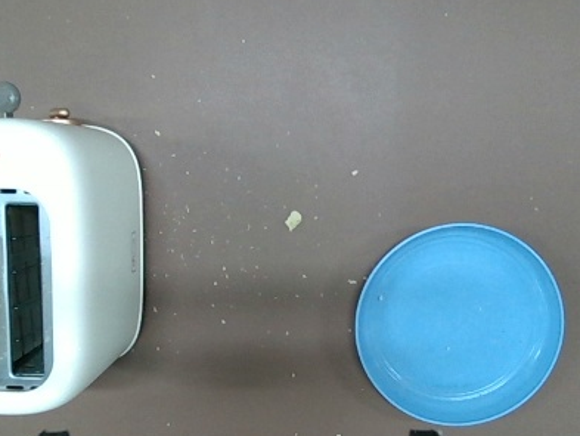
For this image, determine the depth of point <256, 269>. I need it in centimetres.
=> 56.6 centimetres
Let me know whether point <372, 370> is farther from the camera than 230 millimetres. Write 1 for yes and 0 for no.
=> 1
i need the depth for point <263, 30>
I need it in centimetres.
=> 54.5 centimetres
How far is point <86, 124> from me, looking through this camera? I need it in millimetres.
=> 554 millimetres
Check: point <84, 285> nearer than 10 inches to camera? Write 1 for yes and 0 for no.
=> 0
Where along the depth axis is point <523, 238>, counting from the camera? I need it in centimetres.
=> 56.0 centimetres
